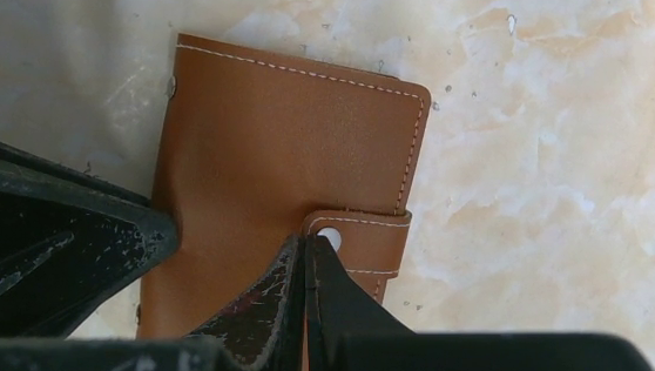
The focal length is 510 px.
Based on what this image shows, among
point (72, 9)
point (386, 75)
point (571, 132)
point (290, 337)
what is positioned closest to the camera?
point (290, 337)

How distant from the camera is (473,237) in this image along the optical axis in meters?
0.193

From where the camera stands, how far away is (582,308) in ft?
0.702

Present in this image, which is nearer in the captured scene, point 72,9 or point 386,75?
point 72,9

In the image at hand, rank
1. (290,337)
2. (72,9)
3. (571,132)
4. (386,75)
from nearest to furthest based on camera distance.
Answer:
(290,337) → (72,9) → (386,75) → (571,132)

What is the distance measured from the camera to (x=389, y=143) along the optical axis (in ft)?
0.521

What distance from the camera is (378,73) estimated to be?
6.66 inches

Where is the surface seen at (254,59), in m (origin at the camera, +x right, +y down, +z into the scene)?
(-0.021, -0.037, 0.146)

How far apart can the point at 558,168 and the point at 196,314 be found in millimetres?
143

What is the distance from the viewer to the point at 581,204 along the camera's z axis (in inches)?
7.93

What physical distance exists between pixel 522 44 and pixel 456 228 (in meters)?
0.070

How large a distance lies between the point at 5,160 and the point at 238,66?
65 mm

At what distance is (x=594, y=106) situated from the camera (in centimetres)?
19.2

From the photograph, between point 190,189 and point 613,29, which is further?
point 613,29

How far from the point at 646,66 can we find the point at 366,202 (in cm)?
12.5

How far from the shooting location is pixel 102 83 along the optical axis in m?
0.150

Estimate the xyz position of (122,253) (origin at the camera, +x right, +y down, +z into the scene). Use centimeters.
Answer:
(-5.2, 1.7, 12.9)

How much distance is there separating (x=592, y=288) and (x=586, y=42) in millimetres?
100

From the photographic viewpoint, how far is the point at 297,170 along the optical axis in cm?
15.5

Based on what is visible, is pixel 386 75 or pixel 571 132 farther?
pixel 571 132

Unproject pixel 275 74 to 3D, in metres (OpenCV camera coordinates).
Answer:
(-0.015, -0.032, 0.147)

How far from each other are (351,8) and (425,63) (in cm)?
3.2

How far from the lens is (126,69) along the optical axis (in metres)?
0.151
